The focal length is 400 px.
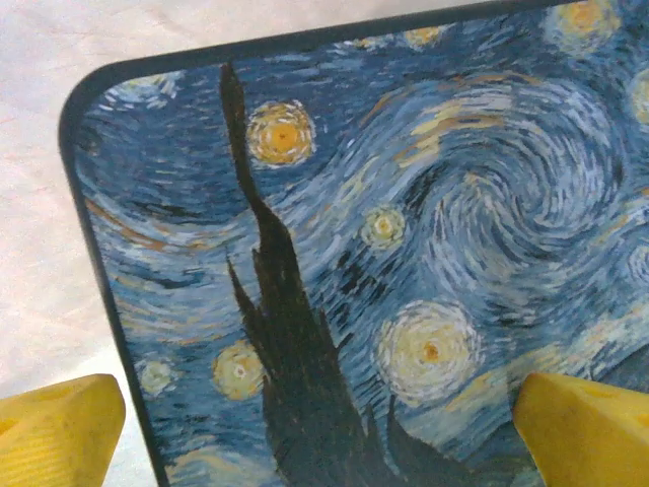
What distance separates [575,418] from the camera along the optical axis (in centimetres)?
7.5

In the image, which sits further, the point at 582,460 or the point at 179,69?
the point at 179,69

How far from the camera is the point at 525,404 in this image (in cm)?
9.5

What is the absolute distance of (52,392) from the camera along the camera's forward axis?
0.264ft

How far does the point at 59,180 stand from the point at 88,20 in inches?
2.19

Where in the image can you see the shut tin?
[456, 203]

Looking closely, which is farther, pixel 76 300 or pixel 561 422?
pixel 76 300

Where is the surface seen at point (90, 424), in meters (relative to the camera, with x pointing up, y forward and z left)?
(-0.037, 0.080, 0.046)

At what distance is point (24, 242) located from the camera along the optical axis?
5.47 inches

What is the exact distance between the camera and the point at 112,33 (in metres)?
0.137

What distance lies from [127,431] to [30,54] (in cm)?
13.9

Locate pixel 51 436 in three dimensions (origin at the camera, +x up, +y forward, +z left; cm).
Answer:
(-3.4, 6.9, 4.7)

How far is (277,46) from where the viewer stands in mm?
141

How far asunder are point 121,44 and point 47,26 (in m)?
0.024

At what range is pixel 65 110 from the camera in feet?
0.441

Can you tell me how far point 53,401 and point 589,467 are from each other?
0.332 feet

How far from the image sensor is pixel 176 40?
140 mm
